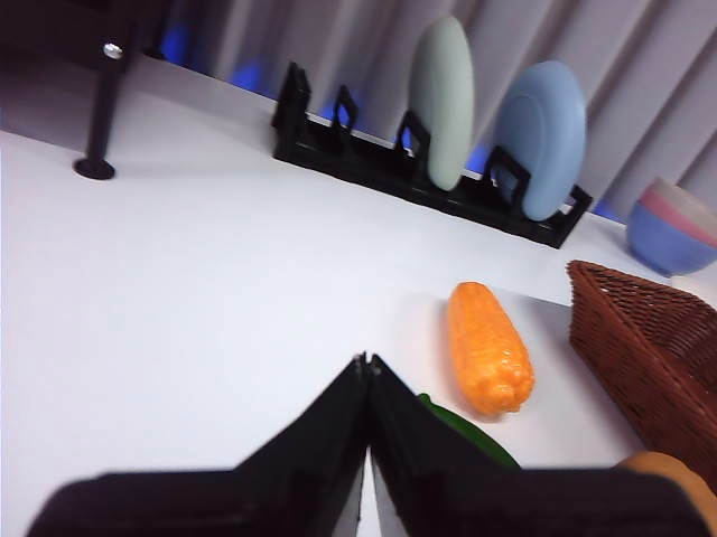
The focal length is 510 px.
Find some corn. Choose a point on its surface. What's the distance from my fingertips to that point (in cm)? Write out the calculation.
Where the fingertips would meet: at (366, 371), depth ≈ 13.3 cm
Corn: at (489, 349), depth ≈ 32.0 cm
Forward = object depth − fingertip depth = 32.0 − 13.3 = 18.7 cm
Right of the fingertips ≈ 7.7 cm
Down from the fingertips ≈ 2.4 cm
Total distance = √(forward² + right² + down²) = √(18.7² + 7.7² + 2.4²) = 20.4 cm
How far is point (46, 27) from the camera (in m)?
0.312
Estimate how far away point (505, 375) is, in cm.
30.7
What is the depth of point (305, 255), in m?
0.412
